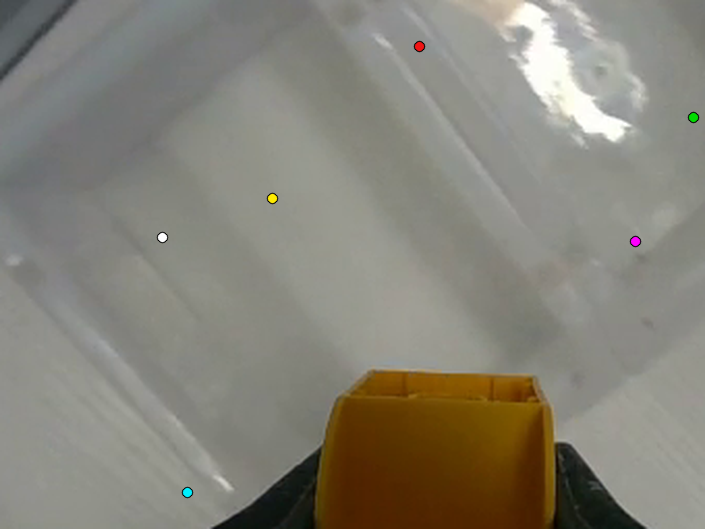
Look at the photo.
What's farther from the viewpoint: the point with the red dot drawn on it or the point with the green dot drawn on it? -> The point with the green dot drawn on it
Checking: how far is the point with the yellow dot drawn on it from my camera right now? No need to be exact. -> 30 centimetres
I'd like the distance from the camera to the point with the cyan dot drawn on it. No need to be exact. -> 32 centimetres
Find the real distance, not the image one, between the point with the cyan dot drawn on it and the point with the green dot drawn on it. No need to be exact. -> 24 centimetres
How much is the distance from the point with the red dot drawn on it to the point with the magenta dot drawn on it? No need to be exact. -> 12 centimetres
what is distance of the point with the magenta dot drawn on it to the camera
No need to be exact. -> 30 centimetres
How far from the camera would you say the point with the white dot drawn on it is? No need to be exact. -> 31 centimetres
